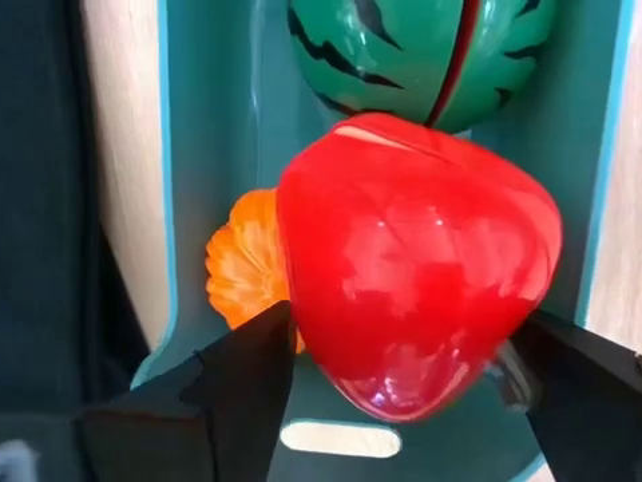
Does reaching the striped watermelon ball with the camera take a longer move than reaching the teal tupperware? no
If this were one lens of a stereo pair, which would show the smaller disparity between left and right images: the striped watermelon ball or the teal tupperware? the teal tupperware
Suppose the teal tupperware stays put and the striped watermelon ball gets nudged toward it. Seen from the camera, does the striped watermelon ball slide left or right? left
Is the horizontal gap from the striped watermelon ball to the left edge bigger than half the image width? yes
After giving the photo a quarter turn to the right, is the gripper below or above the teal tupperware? below
